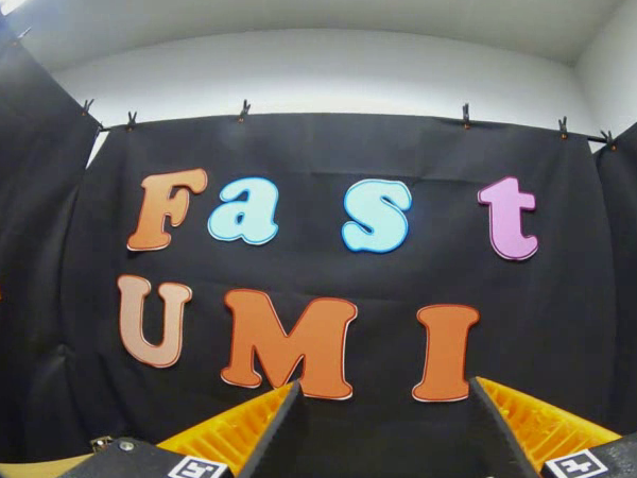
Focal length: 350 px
> distance camera the surface at column 469, row 310
Roughly is fine.
approximately 724 millimetres
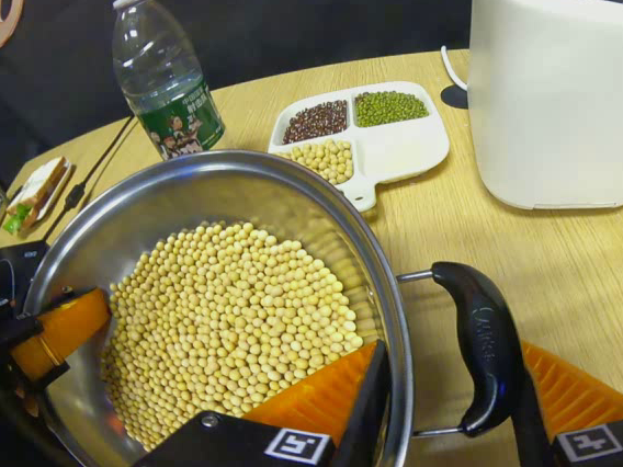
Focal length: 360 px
> distance camera the surface at column 347, row 300
Roughly is fine.
approximately 192 millimetres
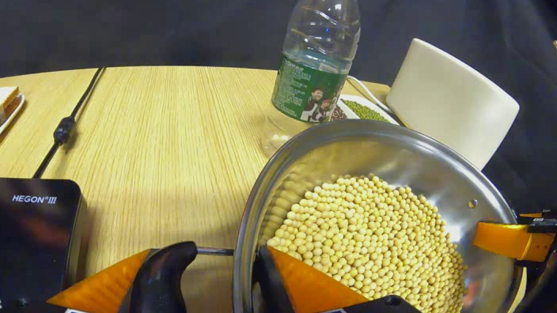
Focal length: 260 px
> distance camera the surface at column 350, row 250
Roughly is fine.
approximately 183 millimetres
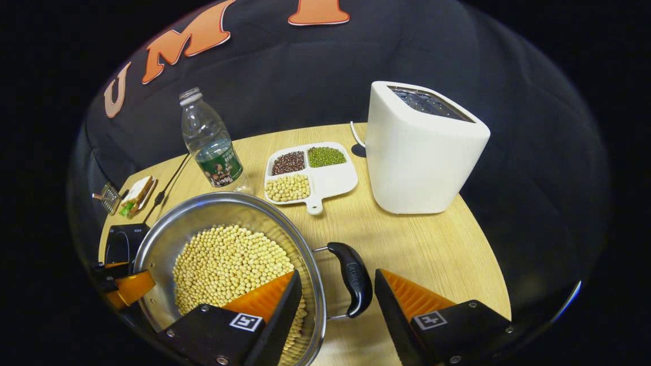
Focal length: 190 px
> distance camera the surface at column 417, row 94
Roughly is fine.
approximately 278 millimetres
